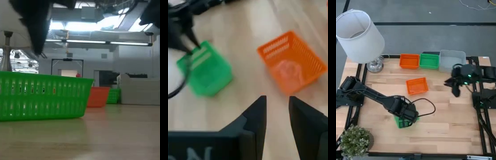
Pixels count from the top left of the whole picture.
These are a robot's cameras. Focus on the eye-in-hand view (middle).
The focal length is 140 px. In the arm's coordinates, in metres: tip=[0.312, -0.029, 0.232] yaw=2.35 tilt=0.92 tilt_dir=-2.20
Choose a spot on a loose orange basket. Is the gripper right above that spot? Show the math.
Loose orange basket: at (294, 62)
Going straight down, the gripper lands at: (292, 145)
Offset right in the image ≈ 0.025 m
Offset up in the image ≈ 0.212 m
Image right, in the arm's axes = (cos(yaw), sin(yaw)) = (cos(2.35), sin(2.35)) = (-0.703, 0.711)
Image up, in the arm's axes = (-sin(yaw), cos(yaw)) = (-0.711, -0.703)
Move = offset right * image right + offset up * image up = 0.025 * (-0.703, 0.711) + 0.212 * (-0.711, -0.703) = (-0.168, -0.131) m
Target = tip + move = (0.312, -0.029) + (-0.168, -0.131) = (0.144, -0.160) m
Length of the move = sqrt((-0.168)^2 + (-0.131)^2) = 0.213 m
Lined up (within 0.02 m)? 0.213 >= 0.02, so no
